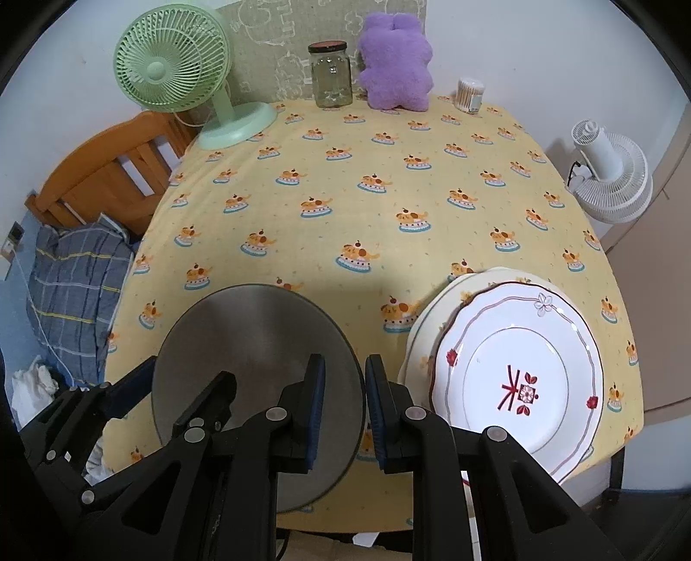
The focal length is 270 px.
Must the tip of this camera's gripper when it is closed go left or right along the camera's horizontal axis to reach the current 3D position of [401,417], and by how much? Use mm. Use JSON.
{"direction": "right", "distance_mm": 18}

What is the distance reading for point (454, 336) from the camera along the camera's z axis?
17.9 centimetres

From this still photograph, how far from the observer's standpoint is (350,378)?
12.1 centimetres

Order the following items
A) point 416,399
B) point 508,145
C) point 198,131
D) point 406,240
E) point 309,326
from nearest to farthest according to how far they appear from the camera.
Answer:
point 309,326
point 416,399
point 406,240
point 508,145
point 198,131

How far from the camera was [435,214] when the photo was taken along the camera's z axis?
0.291 m

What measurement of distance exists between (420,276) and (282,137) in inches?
13.21

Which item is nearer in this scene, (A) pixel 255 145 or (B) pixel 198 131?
(A) pixel 255 145

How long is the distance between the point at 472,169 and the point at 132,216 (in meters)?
1.022

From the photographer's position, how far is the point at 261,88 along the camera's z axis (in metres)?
0.439

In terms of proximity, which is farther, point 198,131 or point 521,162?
point 198,131

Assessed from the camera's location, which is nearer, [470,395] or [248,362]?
[248,362]

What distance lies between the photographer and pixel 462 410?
170mm

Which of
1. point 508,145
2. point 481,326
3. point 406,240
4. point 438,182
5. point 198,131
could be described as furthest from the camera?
point 198,131

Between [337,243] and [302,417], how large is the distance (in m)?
0.225

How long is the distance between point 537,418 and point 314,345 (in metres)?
0.197

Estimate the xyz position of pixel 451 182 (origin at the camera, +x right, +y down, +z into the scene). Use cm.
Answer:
(14.5, -15.2, 31.4)

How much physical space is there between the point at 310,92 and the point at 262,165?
27.9 cm

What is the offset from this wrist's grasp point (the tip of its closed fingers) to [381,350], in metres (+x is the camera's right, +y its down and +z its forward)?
(0.033, 0.011, 0.100)

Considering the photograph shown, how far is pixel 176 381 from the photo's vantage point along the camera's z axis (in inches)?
5.21

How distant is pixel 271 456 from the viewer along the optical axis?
2.54 inches

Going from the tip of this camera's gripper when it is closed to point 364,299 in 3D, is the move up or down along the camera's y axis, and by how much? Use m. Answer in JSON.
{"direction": "up", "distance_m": 0.033}

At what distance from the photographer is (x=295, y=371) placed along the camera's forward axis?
144mm

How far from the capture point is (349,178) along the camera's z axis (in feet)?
1.070

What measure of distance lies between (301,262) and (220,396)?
181 millimetres

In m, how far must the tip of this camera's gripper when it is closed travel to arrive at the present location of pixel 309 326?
0.031

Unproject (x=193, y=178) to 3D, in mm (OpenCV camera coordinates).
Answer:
(-252, -199, 364)

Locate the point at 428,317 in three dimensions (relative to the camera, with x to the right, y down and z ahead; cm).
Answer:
(6.5, 1.6, 19.7)
